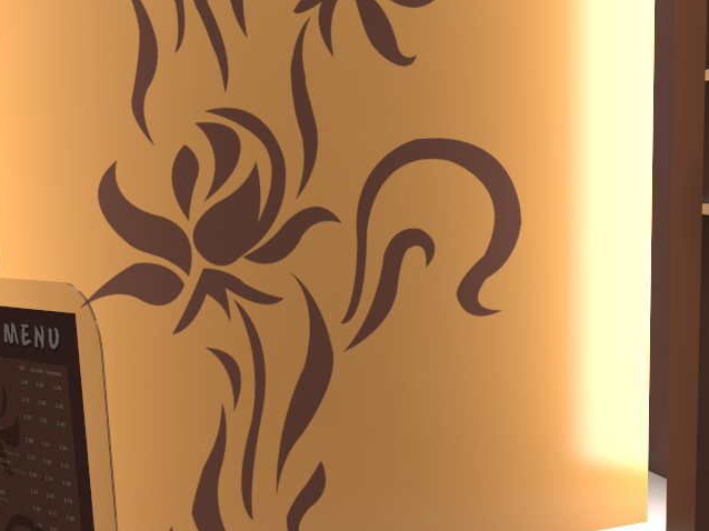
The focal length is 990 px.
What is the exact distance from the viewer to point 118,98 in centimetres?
332

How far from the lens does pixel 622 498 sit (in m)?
4.13

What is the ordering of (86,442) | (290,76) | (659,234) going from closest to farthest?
(86,442) → (290,76) → (659,234)

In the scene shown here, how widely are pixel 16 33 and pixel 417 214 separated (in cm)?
151

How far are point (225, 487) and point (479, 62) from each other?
72.1 inches

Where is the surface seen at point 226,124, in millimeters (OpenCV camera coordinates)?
(-442, -483, 3444)

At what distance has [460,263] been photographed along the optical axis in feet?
12.4

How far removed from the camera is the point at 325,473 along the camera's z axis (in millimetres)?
3681

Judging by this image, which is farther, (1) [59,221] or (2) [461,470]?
(2) [461,470]

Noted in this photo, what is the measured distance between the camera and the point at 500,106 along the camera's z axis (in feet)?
12.4

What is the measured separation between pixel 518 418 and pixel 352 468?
2.35 feet

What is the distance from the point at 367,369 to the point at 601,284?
1.05 m

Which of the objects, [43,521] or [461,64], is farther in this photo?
[461,64]

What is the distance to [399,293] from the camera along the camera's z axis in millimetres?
3710

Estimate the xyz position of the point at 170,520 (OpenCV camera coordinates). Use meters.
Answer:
(-0.66, 0.92, 3.51)

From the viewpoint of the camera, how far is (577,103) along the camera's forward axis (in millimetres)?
3875

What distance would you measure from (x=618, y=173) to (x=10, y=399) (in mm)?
3431

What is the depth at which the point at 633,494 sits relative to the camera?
4143mm

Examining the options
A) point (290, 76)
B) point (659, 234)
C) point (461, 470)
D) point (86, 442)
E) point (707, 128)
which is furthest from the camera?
point (659, 234)

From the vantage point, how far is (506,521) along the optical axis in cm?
396

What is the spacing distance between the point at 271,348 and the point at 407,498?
825 millimetres

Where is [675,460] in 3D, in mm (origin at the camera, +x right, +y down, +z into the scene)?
(1136, 690, 3440)

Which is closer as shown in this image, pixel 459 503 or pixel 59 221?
pixel 59 221
